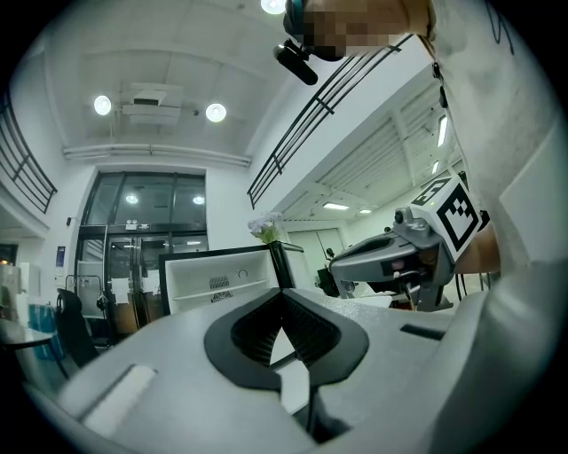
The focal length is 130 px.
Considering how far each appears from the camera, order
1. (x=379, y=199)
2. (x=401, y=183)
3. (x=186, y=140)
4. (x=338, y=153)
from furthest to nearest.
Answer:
(x=379, y=199), (x=401, y=183), (x=186, y=140), (x=338, y=153)

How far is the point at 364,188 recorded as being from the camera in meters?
3.457

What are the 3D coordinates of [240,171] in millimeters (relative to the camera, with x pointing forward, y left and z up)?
(4340, 1477, 1857)

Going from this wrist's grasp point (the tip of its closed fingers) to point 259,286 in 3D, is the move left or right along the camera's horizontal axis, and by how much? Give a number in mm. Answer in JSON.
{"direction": "left", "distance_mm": 121}

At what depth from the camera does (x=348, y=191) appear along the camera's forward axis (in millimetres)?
3424

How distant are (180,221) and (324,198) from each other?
377.1cm

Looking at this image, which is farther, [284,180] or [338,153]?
[284,180]

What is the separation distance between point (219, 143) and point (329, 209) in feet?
13.756

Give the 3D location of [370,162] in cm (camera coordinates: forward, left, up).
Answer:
(242.9, -188.5, 134.6)

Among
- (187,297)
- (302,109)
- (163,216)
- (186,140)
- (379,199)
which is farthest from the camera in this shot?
(379,199)

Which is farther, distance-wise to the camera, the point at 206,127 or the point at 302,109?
the point at 206,127

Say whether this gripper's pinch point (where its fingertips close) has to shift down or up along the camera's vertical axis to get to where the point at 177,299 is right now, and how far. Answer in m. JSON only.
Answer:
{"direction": "down", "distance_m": 0.209}

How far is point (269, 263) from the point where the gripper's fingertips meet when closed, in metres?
0.442

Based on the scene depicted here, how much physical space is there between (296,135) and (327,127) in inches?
31.58

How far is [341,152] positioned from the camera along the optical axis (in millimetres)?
1924

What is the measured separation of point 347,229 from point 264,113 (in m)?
5.676

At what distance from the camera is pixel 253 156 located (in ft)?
13.627

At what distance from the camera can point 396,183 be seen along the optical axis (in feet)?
11.717

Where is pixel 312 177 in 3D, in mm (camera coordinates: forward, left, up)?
(2394, -561, 887)

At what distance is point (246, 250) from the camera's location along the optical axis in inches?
19.62

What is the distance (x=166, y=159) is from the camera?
2947mm

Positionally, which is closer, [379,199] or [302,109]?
[302,109]

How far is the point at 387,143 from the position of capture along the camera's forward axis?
6.320 feet

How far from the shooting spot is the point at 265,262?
1.799 ft

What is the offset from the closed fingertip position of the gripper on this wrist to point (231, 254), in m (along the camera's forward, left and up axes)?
(0.350, 0.194, -0.052)

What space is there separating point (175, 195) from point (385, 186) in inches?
249.17

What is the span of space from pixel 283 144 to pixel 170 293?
3.256 metres
